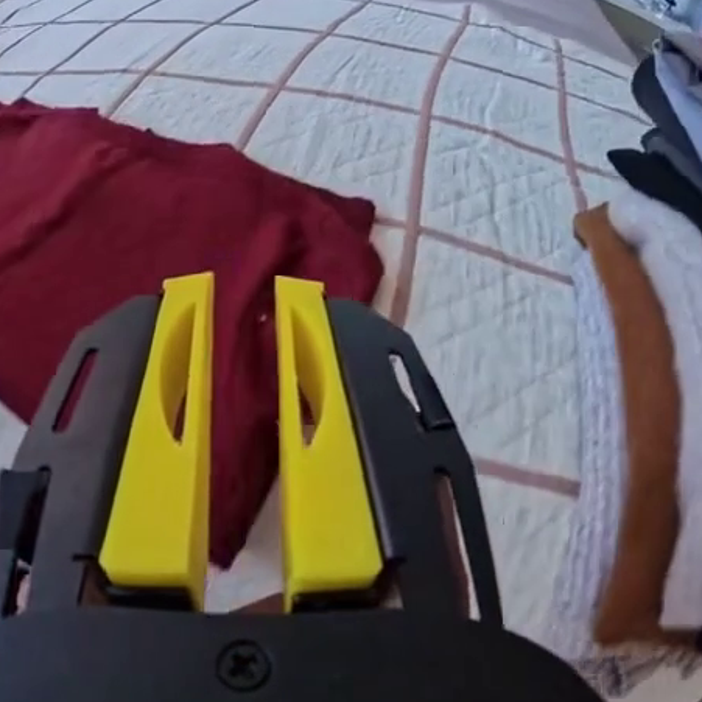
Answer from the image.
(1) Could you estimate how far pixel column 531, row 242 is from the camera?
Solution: 448 millimeters
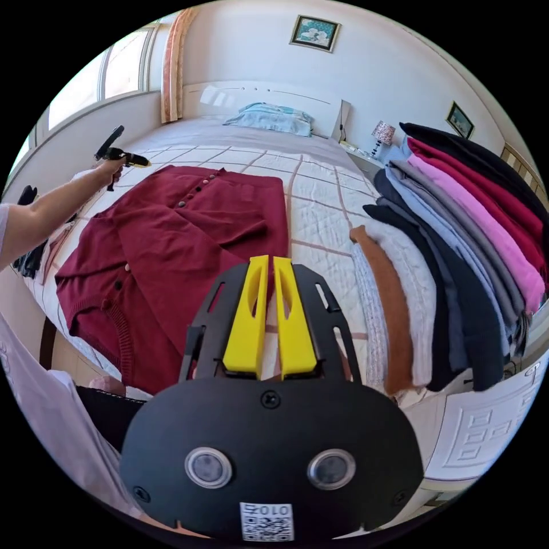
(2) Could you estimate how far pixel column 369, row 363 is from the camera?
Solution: 246 millimeters
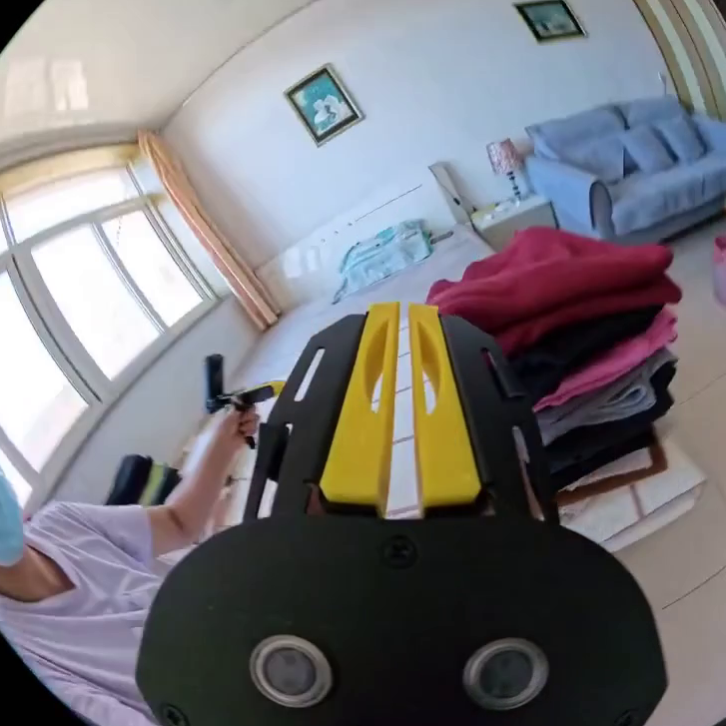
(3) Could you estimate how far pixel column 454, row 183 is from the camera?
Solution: 2053 millimeters
